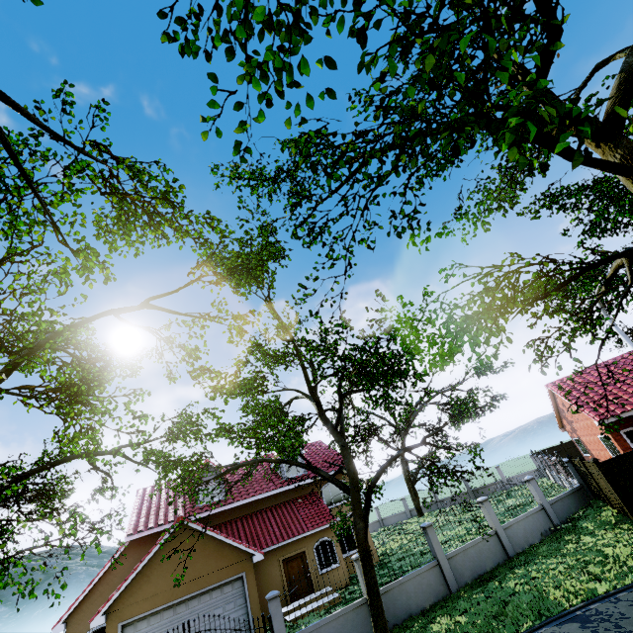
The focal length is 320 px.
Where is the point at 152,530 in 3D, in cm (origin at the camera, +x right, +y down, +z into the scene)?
(-985, 1289, 1905)

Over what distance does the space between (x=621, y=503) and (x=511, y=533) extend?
4.79m

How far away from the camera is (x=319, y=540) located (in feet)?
65.5

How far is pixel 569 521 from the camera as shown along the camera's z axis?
16531 millimetres

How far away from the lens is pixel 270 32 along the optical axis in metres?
2.19

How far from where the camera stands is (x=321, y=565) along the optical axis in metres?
19.3

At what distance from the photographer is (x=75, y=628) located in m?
16.4

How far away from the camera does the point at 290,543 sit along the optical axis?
19.4 meters

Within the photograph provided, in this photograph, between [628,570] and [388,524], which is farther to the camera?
[388,524]

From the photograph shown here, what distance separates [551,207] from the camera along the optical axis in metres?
16.1

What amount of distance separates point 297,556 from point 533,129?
2340 centimetres

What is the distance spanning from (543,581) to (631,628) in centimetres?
424

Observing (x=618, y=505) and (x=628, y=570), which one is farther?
(x=618, y=505)

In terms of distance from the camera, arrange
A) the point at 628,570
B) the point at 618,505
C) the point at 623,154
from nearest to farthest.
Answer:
the point at 623,154, the point at 628,570, the point at 618,505

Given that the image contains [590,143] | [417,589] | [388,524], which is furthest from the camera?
[388,524]

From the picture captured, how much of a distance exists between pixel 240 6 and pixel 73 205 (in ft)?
23.0

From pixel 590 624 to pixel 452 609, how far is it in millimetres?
4813

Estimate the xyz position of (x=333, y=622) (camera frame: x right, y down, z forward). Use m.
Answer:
(0.64, 11.33, 11.71)

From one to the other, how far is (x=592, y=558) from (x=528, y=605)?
3.85 meters

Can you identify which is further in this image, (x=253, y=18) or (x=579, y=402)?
(x=579, y=402)

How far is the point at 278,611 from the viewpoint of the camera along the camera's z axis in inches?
447

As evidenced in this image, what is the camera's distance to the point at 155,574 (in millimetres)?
14109

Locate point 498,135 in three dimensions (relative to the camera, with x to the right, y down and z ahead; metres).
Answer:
(1.75, -1.74, 3.04)
